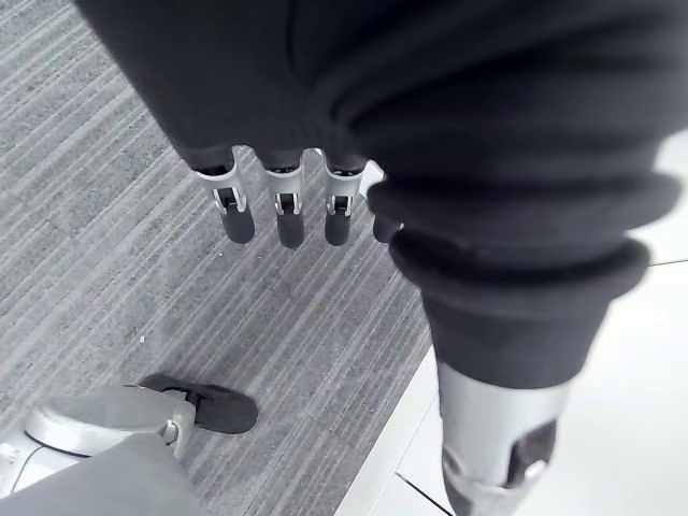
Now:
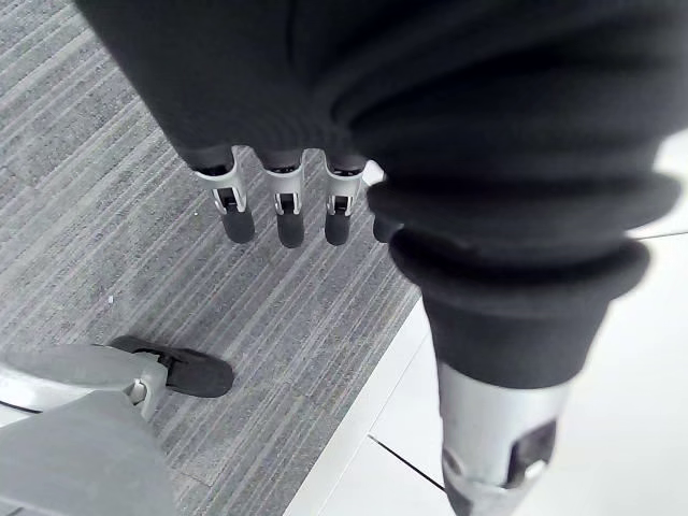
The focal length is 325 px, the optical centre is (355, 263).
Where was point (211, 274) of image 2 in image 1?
[235, 311]
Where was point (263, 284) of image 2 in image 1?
[285, 318]
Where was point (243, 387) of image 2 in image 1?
[267, 422]
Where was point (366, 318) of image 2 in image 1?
[388, 348]
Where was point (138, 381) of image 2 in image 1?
[170, 422]
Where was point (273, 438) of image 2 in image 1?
[298, 475]
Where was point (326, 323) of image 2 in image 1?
[347, 354]
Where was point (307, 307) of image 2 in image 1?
[329, 340]
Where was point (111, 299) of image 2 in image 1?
[142, 339]
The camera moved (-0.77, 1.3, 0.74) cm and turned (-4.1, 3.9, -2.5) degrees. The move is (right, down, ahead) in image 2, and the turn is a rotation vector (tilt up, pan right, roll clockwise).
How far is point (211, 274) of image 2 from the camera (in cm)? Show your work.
In image 1: (235, 311)
Lens distortion: small
With the camera's turn undone = (235, 311) rotated by (4.1, -3.9, 2.5) degrees = (209, 283)
Disparity in y = 283 - 274 = 9 px, too small to triangulate
Estimated depth ≈ 48.8 cm
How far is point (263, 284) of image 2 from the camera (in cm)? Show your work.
In image 1: (285, 318)
Lens distortion: small
With the camera's turn undone = (285, 318) rotated by (4.1, -3.9, 2.5) degrees = (260, 291)
Disparity in y = 291 - 284 = 7 px, too small to triangulate
Estimated depth ≈ 51.1 cm
